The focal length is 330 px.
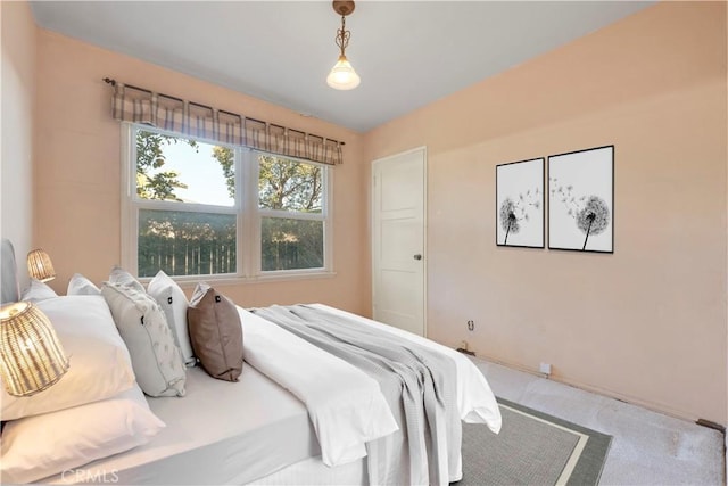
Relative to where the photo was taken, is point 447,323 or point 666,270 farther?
point 447,323

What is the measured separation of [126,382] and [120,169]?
246 cm

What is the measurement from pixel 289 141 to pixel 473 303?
2575 mm

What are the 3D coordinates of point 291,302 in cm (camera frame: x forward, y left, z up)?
(373, 82, -67)

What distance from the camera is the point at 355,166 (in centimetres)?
436

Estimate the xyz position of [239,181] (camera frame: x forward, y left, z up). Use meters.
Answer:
(3.39, 1.29, 0.64)

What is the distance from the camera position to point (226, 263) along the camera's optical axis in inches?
131

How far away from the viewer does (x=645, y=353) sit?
2.21 m

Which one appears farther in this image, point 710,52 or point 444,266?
point 444,266

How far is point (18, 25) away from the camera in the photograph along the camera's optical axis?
6.19ft

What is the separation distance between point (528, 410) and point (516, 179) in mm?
1808

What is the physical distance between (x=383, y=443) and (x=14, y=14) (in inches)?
113

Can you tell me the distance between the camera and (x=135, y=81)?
275 centimetres

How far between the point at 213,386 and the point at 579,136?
2.88m

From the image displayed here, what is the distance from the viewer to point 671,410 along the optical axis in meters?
2.09

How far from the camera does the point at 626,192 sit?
7.46 feet

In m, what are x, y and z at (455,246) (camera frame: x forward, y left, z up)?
(3.34, -0.93, -0.03)

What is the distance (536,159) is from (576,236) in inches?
27.6

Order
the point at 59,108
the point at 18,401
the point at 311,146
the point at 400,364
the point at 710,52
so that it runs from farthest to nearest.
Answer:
the point at 311,146, the point at 59,108, the point at 710,52, the point at 400,364, the point at 18,401

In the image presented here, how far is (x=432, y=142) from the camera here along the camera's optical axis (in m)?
3.56

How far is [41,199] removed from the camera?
2.40 metres

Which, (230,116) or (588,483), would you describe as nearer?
(588,483)

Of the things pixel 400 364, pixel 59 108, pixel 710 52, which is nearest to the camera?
pixel 400 364
